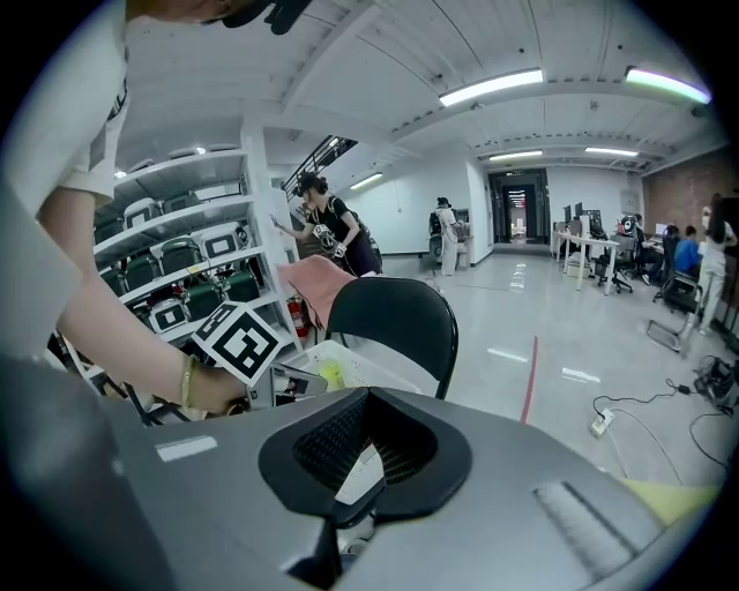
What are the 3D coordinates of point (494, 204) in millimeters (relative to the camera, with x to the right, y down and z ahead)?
(3932, -3028, 4429)

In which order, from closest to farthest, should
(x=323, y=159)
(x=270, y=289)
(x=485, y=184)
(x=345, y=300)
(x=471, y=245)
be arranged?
1. (x=345, y=300)
2. (x=270, y=289)
3. (x=471, y=245)
4. (x=485, y=184)
5. (x=323, y=159)

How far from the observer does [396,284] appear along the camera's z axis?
447 millimetres

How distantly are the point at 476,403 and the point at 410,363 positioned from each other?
1.812ft

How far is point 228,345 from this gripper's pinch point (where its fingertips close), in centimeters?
13.5

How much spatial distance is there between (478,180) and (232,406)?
5.254 meters

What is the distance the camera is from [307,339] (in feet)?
5.964

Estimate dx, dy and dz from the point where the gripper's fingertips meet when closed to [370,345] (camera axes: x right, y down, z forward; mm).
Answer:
(5, 365, 1478)

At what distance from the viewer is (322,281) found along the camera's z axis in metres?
1.058

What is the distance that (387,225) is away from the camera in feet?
15.452

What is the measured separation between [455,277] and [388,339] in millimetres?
3053

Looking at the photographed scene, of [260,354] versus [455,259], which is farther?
[455,259]

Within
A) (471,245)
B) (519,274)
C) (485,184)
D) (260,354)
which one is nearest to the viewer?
(260,354)

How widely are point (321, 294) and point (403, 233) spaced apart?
154.63 inches

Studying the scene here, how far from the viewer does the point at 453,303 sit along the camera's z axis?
2098mm

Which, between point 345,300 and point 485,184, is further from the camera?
point 485,184

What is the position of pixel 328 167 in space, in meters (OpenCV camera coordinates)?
(-1.093, -3.477, 3.870)

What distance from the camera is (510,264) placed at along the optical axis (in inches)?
129.57

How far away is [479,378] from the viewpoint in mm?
977

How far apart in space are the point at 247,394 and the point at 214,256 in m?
1.476

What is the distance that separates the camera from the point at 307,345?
1711 mm

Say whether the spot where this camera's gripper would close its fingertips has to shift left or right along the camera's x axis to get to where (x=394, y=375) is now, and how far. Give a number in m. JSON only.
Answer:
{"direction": "right", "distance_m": 0.059}

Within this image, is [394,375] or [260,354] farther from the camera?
[394,375]

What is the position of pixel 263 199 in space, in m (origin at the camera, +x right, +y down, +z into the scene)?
(-1.084, -1.035, 1.474)

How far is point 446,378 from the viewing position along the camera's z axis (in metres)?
0.321

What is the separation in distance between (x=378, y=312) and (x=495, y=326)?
5.032 feet

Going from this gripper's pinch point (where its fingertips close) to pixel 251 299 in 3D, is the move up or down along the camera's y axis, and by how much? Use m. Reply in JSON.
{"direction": "up", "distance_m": 0.062}
